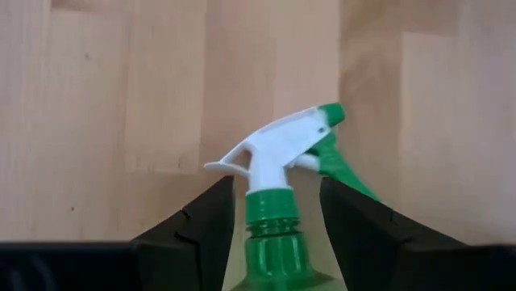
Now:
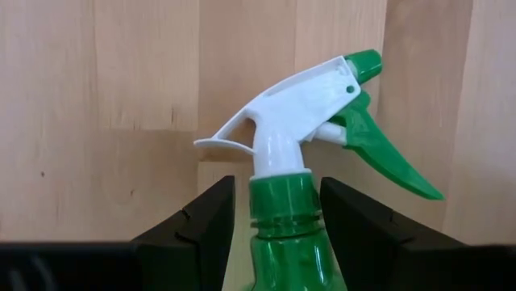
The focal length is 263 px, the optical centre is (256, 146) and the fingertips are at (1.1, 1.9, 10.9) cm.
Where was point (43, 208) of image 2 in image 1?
[68, 237]
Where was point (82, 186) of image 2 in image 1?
[103, 218]
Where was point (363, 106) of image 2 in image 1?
[331, 142]
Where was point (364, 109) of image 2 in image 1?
[331, 144]
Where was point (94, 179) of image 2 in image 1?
[113, 212]
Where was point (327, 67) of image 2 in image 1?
[305, 114]
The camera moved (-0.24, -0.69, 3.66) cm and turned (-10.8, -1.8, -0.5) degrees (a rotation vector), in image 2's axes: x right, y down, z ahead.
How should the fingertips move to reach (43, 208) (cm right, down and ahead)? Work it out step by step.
Match in image 1: (68, 237)
Lens distortion: small
Without the rotation = (68, 237) rotated by (10.8, 1.8, 0.5) degrees = (88, 182)
Shift in x = 88 - 43 = 45 px
Pixels from centre = 88 - 256 = -168 px
Depth = (focal length * move right - pixels from centre * move ahead) / shift = (263 * (-0.24) - (-168) * 3.66) / 45 = (-63.12 - (-614.88)) / 45 = 551.76 / 45 = 12.3 cm
Right of the camera ≈ -10.1 cm
Down from the camera ≈ 3.0 cm
From the fingertips = (right, down, depth) - fingertips = (-10.1, 3.0, 12.3) - (1.1, 1.9, 10.9) = (-11.2, 1.1, 1.4) cm
Would closing now pinch that exact spot? no
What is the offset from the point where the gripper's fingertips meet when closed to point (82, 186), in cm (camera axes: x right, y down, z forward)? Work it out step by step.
Match in image 1: (103, 218)
Lens distortion: small
Without the rotation = (103, 218) rotated by (10.8, 1.8, 0.5) degrees = (118, 165)
Shift in x = 118 - 82 = 36 px
Pixels from centre = 118 - 256 = -138 px
Depth = (focal length * move right - pixels from centre * move ahead) / shift = (263 * (-0.24) - (-138) * 3.66) / 36 = (-63.12 - (-505.08)) / 36 = 441.96 / 36 = 12.3 cm
Right of the camera = (x - centre x) * depth / focal length = (82 - 256) * 12.3 / 263 = -8.1 cm
Down from the camera = (y - centre y) * depth / focal length = (186 - 146) * 12.3 / 263 = 1.9 cm
From the fingertips = (right, down, depth) - fingertips = (-8.1, 1.9, 12.3) - (1.1, 1.9, 10.9) = (-9.2, 0.0, 1.4) cm
Would closing now pinch that exact spot? no
